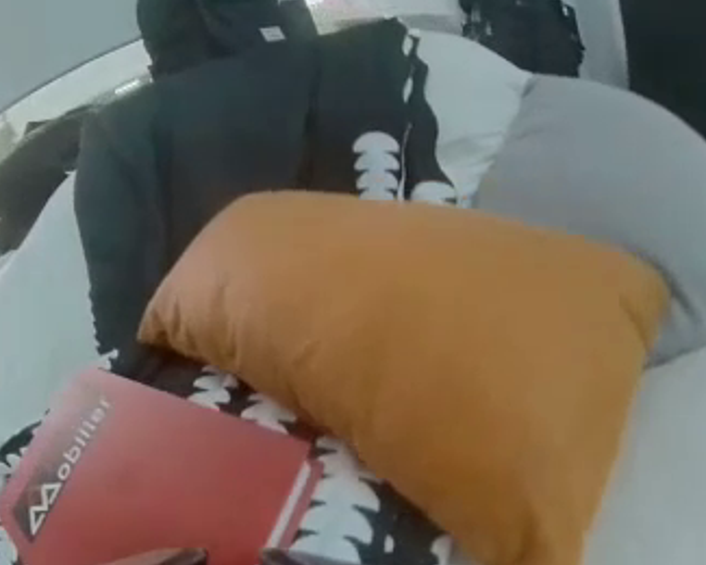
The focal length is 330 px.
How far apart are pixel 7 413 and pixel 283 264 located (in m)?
0.40

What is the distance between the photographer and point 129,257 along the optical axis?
333mm

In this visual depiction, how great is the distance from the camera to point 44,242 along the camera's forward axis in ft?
1.11

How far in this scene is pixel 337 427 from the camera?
0.16 meters

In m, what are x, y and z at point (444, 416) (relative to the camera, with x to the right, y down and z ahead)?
(0.038, 0.050, 0.127)

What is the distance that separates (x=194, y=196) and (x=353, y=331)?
299mm

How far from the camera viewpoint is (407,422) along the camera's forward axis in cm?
13.3

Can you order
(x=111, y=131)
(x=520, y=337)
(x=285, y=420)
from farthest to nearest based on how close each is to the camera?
(x=111, y=131) → (x=285, y=420) → (x=520, y=337)

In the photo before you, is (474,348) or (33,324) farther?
(33,324)

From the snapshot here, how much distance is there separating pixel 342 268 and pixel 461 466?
0.343 ft

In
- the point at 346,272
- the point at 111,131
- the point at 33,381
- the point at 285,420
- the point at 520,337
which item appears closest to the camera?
the point at 520,337

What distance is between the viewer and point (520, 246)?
160mm

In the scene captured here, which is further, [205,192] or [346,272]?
[205,192]

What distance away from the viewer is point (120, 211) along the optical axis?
13.41 inches

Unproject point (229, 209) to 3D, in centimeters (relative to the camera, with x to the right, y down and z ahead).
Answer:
(-9.8, -6.5, 27.0)

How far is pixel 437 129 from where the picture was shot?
33.9 cm

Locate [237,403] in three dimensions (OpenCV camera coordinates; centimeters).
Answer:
(-8.5, 9.0, 22.9)

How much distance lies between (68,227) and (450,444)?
488 mm

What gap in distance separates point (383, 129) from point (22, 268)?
0.48 meters

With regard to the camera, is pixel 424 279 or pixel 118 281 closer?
pixel 424 279

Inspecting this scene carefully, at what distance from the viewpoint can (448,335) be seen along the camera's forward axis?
138 mm

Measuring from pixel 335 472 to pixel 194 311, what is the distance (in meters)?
0.15

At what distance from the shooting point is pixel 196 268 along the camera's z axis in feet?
0.77
